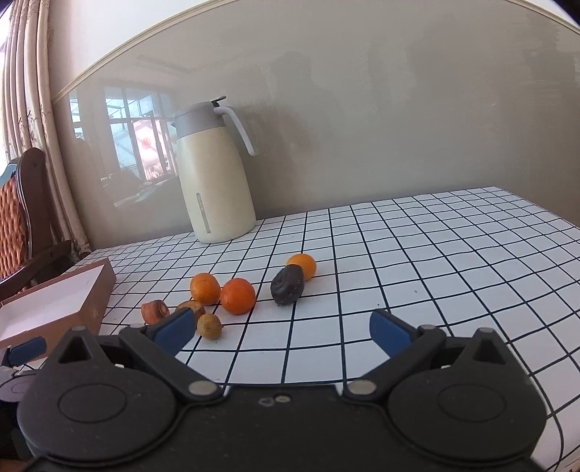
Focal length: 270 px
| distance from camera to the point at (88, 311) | 28.0 cm |
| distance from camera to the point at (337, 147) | 54.5 cm |
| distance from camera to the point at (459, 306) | 21.0 cm |
